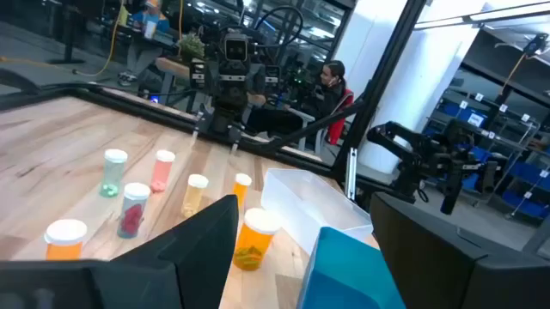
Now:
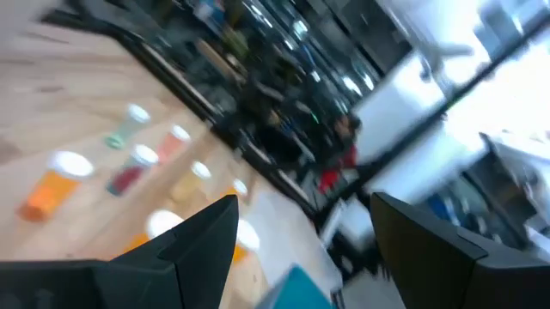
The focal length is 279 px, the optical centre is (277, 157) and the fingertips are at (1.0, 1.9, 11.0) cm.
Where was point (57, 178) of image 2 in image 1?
[60, 248]
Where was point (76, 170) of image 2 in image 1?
[72, 235]
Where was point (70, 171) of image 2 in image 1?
[65, 238]
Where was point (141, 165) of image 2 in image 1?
[138, 201]
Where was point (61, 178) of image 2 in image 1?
[63, 246]
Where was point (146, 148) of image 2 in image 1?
[134, 184]
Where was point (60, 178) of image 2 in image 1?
[63, 247]
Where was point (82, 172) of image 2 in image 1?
[80, 234]
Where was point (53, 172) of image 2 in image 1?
[51, 245]
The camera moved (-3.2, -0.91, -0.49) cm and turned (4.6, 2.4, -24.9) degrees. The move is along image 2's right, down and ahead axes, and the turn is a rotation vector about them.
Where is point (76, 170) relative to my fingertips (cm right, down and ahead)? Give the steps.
Same point in image 1: (72, 235)
Lens distortion: small
Without the rotation = (72, 235) rotated by (-4.6, -2.4, 24.9) degrees = (31, 160)
Parallax in x = 31 - 76 = -45 px
Pixels from centre = 31 - 277 = -246 px
Depth = (focal length * move right - pixels from centre * move ahead) / parallax = (279 * (-3.2) - (-246) * (-0.49)) / (-45) = (-892.8 - 120.54) / (-45) = -1013.34 / (-45) = 22.5 cm
Right of the camera ≈ -16.5 cm
Down from the camera ≈ 1.1 cm
From the fingertips = (right, down, depth) - fingertips = (-16.5, 1.1, 22.5) - (1.0, 1.9, 11.0) = (-17.5, -0.8, 11.5) cm
Between the fingers? no
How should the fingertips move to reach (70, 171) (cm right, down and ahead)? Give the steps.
Same point in image 1: (65, 238)
Lens distortion: small
Without the rotation = (65, 238) rotated by (-4.6, -2.4, 24.9) degrees = (23, 160)
Parallax in x = 23 - 70 = -47 px
Pixels from centre = 23 - 277 = -254 px
Depth = (focal length * move right - pixels from centre * move ahead) / parallax = (279 * (-3.2) - (-254) * (-0.49)) / (-47) = (-892.8 - 124.46) / (-47) = -1017.26 / (-47) = 21.6 cm
Right of the camera ≈ -16.2 cm
Down from the camera ≈ 1.1 cm
From the fingertips = (right, down, depth) - fingertips = (-16.2, 1.1, 21.6) - (1.0, 1.9, 11.0) = (-17.2, -0.8, 10.6) cm
Between the fingers? no
